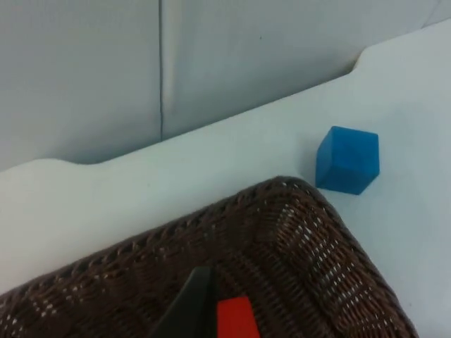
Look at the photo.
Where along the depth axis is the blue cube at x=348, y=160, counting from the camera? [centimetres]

The blue cube at x=348, y=160 sits about 42.2cm away.

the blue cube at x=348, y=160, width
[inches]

2.7in, roughly.

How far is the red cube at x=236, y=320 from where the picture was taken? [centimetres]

Somewhere near 31.6cm.

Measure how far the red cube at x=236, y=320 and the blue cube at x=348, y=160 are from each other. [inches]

I'd say 7.7in.

